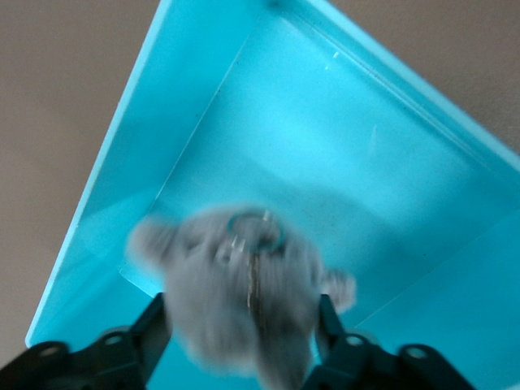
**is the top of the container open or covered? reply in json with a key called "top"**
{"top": "open"}

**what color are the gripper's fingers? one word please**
black

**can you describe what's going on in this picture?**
a fuzzy grey plush toy with a keyring and chain is between the two jaws of a gripper, above a bright blue plastic container. the container sits on a plain brownish surface, and the toy looks a bit blurry.

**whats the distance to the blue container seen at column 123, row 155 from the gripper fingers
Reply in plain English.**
4.2 inches.

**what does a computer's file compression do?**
makes files take up less space

